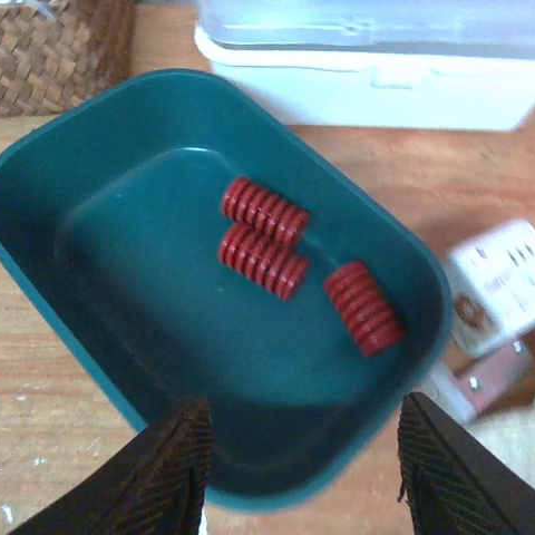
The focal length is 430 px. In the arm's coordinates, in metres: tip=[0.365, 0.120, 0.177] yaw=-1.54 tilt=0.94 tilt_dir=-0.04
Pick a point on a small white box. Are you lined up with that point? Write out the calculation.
Small white box: at (513, 285)
Spot straight below the gripper: (279, 456)
Gap right in the picture ≈ 0.123 m
Gap up in the picture ≈ 0.083 m
Picture right, in the arm's axes = (cos(yaw), sin(yaw)) = (cos(-1.54), sin(-1.54)) = (0.031, -1.000)
Picture up, in the arm's axes = (-sin(yaw), cos(yaw)) = (1.000, 0.031)
Move = gap right · picture right + gap up · picture up = 0.123 · (0.031, -1.000) + 0.083 · (1.000, 0.031) = (0.087, -0.120) m
New position = tip + move = (0.365, 0.120) + (0.087, -0.120) = (0.452, 0.000) m
Length of the move = √(0.087² + (-0.120)²) = 0.148 m
Lined up (within 0.02 m)? 0.148 ≥ 0.02, so no
